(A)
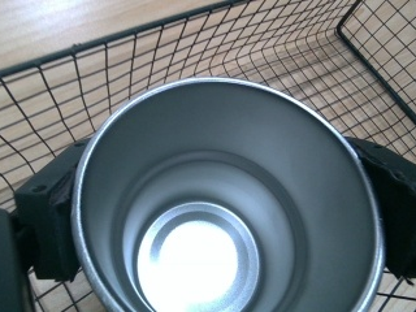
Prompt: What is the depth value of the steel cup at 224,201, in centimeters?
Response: 10.7

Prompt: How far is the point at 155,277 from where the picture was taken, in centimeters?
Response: 9.8

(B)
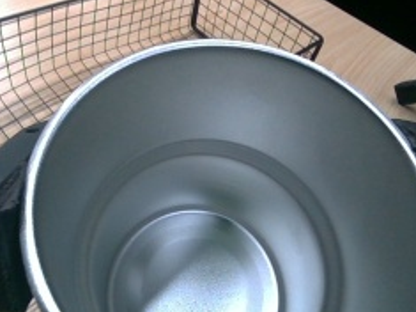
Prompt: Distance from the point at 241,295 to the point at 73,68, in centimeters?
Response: 30.9

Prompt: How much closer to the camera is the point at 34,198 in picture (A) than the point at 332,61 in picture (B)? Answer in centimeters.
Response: 37.7

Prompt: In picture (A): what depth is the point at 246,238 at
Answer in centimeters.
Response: 10.6

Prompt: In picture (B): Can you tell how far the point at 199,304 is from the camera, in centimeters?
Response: 9.9

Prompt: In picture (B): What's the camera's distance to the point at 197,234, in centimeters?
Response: 10.5

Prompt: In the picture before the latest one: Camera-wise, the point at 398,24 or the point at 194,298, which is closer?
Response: point at 194,298

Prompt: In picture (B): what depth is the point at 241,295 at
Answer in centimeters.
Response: 10.0

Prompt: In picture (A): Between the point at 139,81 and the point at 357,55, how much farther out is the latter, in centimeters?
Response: 6.5

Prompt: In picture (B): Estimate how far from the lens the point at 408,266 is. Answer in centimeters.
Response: 7.2

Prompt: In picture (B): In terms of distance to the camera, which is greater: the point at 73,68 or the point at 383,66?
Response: point at 383,66

